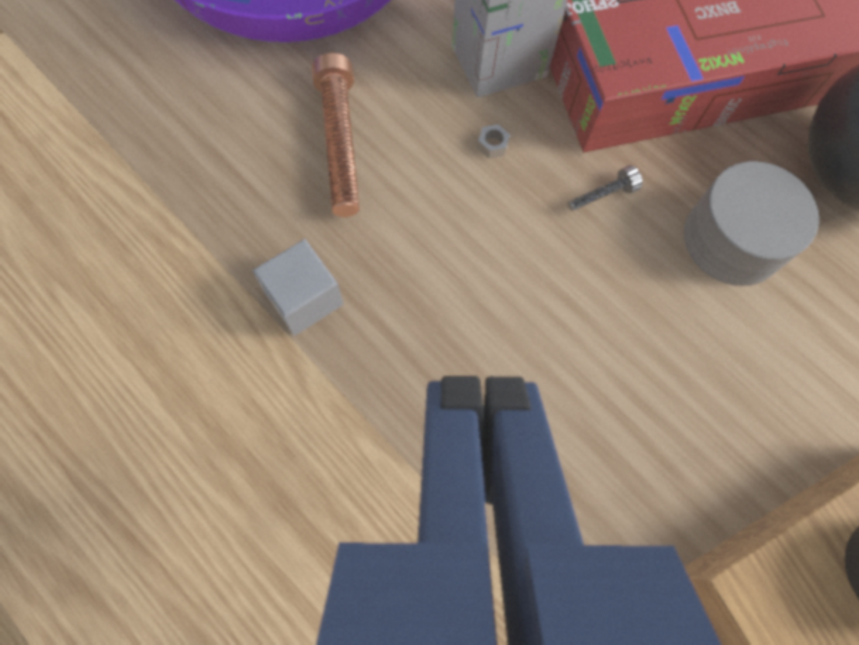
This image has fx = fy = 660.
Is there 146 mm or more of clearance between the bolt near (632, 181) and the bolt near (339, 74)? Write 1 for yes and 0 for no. 0
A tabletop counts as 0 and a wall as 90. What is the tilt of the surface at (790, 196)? 0°
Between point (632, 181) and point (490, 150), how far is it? 64 mm
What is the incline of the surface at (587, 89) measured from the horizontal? 90°
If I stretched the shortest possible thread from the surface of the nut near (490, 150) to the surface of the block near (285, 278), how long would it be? 92 mm
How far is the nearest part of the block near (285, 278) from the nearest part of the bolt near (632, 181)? 107 mm
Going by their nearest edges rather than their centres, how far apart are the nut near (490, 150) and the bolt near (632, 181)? 38 mm
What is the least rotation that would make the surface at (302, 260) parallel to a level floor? 0°
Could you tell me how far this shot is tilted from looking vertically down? 20°
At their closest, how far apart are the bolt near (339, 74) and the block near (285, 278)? 21 mm
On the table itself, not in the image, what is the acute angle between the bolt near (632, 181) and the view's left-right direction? 27°
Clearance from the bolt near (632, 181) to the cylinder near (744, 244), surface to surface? 24 mm
